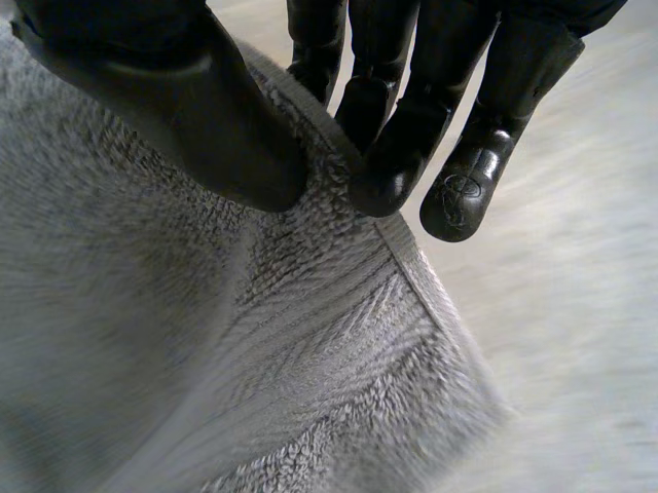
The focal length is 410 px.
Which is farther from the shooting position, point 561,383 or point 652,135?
point 652,135

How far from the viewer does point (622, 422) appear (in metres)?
0.543

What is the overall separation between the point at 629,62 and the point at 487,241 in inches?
19.15

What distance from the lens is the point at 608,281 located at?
61.2cm

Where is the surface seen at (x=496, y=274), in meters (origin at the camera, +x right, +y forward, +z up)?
(0.256, 0.605, -0.047)

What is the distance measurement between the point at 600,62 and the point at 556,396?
622mm

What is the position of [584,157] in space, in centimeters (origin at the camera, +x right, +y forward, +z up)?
(44.2, 68.6, 14.6)

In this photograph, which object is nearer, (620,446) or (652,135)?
(620,446)

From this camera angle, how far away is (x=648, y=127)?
711mm

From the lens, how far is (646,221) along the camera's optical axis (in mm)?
651

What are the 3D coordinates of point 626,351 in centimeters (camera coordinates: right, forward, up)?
(43.3, 57.7, -15.6)

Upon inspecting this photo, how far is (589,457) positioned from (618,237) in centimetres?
33.3

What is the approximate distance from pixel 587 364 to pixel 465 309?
7.29 inches

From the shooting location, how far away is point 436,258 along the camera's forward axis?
60.9 cm

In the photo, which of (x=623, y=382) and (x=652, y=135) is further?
(x=652, y=135)

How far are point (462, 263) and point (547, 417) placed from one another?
23.5cm

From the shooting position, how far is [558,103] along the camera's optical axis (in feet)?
2.360

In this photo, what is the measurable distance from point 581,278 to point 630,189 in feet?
0.643

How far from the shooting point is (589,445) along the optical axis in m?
0.530

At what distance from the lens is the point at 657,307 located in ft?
1.972

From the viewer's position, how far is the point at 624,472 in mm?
521
